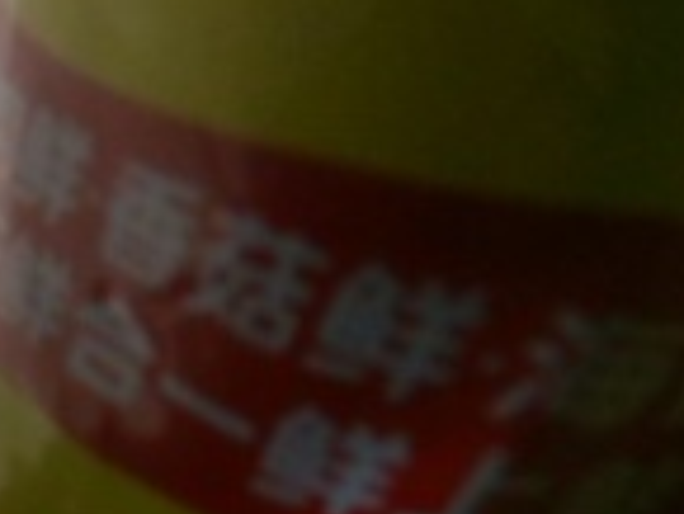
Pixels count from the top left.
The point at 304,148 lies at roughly 0.049m from the camera.
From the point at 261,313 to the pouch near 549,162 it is 0.015m.
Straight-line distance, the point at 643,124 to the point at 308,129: 0.015m.
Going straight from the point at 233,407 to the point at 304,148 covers 0.015m.
